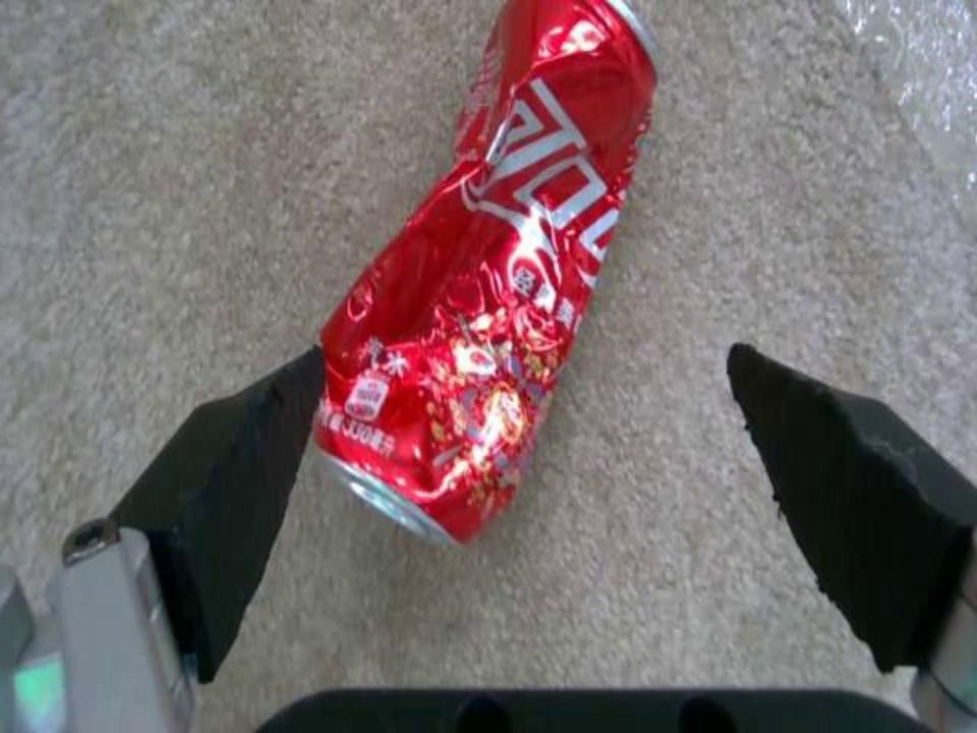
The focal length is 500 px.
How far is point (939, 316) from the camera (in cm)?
20.4
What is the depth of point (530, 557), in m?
0.193
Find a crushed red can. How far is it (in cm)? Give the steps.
Pixel: (490, 295)
Opposite edges: (407, 222), (591, 294)
Size in the image = √((591 − 407)² + (294 − 222)²) = 198 px
Real size ≈ 6.7 cm
Distance = focal length × real size / size in the image = 500 × 6.7 / 198 = 16.9 cm
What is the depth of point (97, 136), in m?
0.177
